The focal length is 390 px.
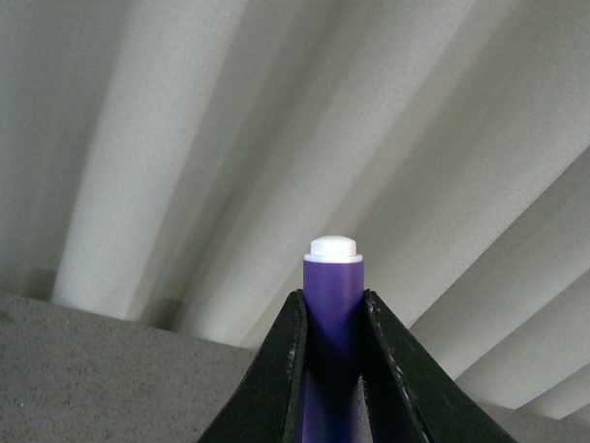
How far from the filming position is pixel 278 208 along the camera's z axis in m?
0.36

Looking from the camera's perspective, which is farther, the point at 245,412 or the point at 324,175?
the point at 324,175

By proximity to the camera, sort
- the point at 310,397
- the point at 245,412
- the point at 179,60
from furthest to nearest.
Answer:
the point at 179,60 → the point at 310,397 → the point at 245,412

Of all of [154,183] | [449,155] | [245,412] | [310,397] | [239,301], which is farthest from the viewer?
[239,301]

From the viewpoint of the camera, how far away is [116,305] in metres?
0.38

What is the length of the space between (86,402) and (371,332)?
0.32m

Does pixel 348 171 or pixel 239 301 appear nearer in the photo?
pixel 348 171

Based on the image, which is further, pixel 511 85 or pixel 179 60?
pixel 511 85

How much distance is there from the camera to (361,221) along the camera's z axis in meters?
0.40

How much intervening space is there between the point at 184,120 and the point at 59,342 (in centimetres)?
23.0

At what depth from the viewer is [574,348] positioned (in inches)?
20.68

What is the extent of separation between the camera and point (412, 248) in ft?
1.32

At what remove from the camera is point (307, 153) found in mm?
331

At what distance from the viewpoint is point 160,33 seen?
0.25 m

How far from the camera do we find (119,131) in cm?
29.1

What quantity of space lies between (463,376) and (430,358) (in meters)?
0.58

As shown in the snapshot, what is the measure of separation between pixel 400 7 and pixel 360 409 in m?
0.27

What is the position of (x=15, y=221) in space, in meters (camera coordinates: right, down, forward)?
(-0.250, 0.000, 0.342)

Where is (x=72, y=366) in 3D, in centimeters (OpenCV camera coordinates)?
(-19.2, 12.5, 32.9)

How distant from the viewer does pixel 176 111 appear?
27.5 cm

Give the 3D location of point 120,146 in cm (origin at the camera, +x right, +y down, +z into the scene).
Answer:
(-13.4, -5.7, 29.6)

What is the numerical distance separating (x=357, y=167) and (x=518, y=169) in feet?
0.49
